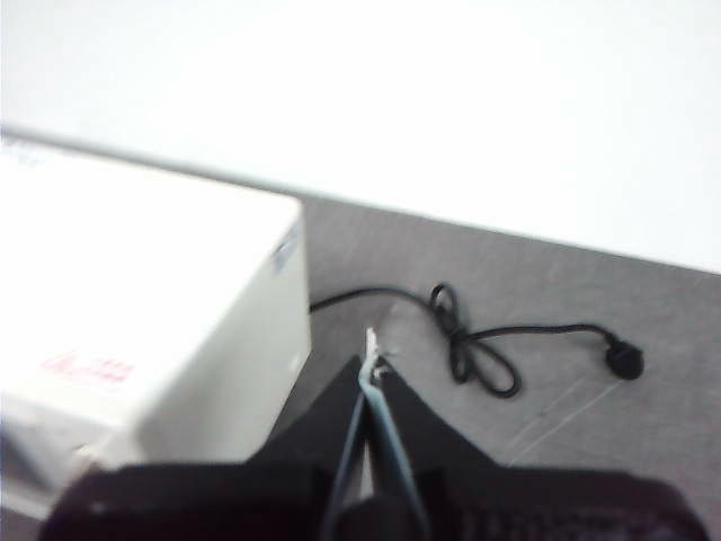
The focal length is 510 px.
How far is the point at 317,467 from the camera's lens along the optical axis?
0.213 feet

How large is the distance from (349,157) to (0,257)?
0.470 m

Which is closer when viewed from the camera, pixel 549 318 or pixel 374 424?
pixel 374 424

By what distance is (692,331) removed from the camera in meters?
0.577

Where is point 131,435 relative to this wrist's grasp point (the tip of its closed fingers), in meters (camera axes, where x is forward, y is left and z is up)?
(0.107, 0.112, -0.053)

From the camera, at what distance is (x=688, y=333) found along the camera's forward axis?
575mm

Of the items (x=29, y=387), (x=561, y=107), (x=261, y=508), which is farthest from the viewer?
(x=561, y=107)

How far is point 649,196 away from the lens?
621 millimetres

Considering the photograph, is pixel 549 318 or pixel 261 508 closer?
pixel 261 508

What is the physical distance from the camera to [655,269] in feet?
2.172

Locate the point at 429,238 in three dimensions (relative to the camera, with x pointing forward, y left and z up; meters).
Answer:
(0.701, -0.084, 0.042)

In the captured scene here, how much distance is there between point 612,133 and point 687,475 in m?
0.363

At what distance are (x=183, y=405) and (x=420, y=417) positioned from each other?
21.5 centimetres

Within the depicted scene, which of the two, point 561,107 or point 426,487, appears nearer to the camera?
point 426,487

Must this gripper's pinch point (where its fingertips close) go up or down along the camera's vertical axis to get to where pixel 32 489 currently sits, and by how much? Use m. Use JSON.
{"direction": "down", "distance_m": 0.123}

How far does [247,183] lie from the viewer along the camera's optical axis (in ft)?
2.644

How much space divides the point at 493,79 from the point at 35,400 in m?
0.533

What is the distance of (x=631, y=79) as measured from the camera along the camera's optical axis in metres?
0.539

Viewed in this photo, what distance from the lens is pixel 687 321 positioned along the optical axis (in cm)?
58.8

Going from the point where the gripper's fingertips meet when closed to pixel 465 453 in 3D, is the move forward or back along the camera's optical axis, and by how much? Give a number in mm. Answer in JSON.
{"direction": "back", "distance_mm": 51}

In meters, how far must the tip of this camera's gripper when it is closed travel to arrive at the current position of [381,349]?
0.415

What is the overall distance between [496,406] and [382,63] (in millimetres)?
412

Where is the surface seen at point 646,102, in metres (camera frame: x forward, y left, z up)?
(0.549, -0.298, 0.180)

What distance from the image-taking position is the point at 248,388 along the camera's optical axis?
357mm

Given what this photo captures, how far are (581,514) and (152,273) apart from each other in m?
0.309

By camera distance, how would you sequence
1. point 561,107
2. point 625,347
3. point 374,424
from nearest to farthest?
point 374,424
point 625,347
point 561,107

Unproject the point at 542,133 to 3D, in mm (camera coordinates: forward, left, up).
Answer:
(608, -206, 162)
